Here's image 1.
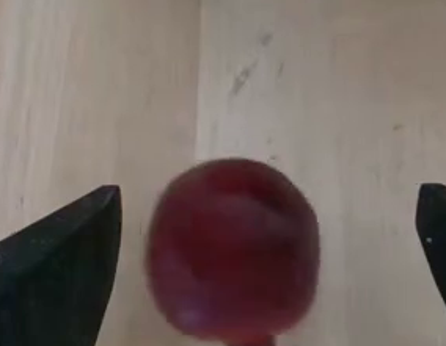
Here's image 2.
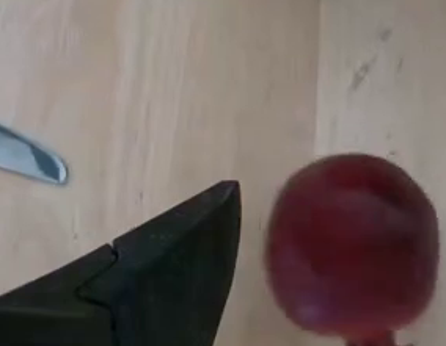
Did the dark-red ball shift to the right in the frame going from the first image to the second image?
yes
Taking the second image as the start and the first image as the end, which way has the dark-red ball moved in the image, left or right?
left
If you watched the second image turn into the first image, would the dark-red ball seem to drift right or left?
left
